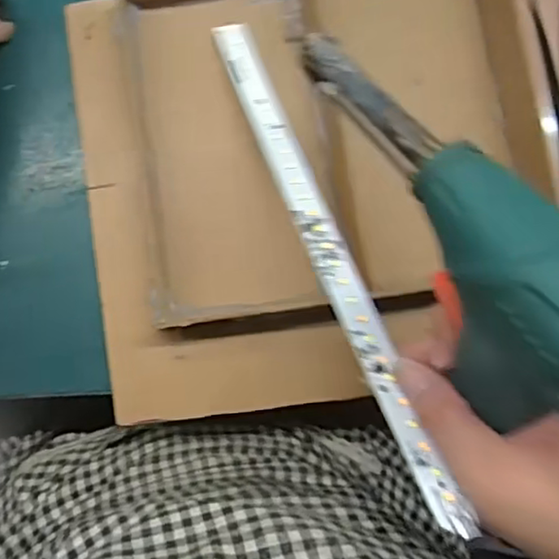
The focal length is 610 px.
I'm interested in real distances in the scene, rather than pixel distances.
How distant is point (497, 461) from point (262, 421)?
0.679 ft

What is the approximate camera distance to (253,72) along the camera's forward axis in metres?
0.35

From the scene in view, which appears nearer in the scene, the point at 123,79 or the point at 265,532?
the point at 265,532

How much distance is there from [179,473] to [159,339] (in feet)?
0.31

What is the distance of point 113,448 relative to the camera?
0.41 metres

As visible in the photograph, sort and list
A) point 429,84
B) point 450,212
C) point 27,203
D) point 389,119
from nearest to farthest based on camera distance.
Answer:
point 450,212, point 389,119, point 27,203, point 429,84

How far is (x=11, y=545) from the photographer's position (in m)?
0.38

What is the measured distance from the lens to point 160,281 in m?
0.35

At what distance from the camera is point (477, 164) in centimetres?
22.3

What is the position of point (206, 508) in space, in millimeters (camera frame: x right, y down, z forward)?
(-39, 109, 309)

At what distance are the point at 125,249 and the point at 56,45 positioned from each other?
0.451 ft

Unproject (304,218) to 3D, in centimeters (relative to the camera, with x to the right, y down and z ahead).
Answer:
(1.0, -3.3, 32.3)

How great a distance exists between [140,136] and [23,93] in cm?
7.9

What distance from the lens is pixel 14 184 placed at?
346mm

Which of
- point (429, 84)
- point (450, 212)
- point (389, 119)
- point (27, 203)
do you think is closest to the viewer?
point (450, 212)

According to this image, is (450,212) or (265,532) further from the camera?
(265,532)

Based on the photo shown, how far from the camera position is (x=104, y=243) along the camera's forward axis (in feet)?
1.14

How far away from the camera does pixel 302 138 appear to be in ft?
1.19

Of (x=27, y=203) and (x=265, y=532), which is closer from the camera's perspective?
(x=265, y=532)

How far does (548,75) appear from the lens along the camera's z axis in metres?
0.39

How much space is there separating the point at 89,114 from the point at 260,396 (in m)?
0.19

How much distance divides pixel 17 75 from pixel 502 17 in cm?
28.8

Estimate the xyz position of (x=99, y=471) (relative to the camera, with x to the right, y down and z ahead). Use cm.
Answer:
(-12.0, 12.4, 39.9)
